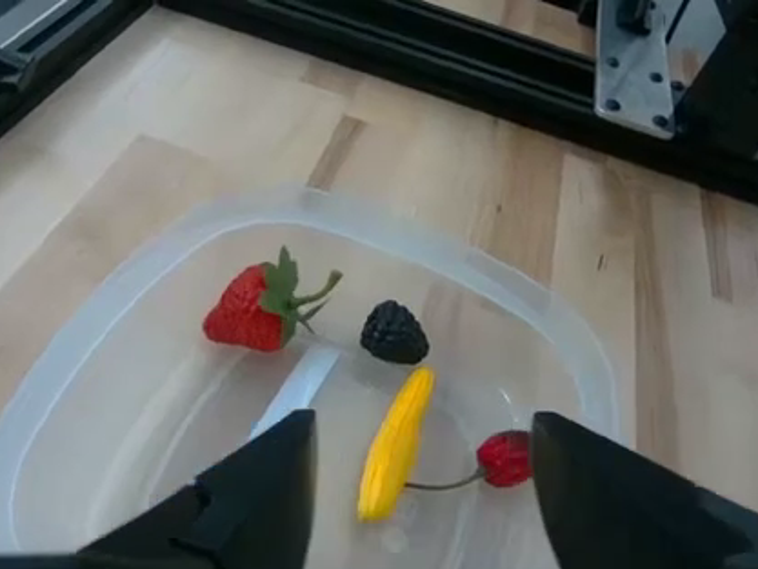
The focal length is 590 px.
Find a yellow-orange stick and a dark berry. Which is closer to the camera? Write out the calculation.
Yellow-orange stick: pixel (395, 442), depth ≈ 20.1 cm
Dark berry: pixel (395, 331), depth ≈ 22.5 cm
Comparison: 20.1 < 22.5
Answer: yellow-orange stick
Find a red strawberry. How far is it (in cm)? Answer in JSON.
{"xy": [255, 304], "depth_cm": 20.5}
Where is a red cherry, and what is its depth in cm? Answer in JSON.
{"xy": [506, 460], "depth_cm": 20.3}
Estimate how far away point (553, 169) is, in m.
0.34
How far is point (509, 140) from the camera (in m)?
0.35
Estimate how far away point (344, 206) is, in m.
0.29
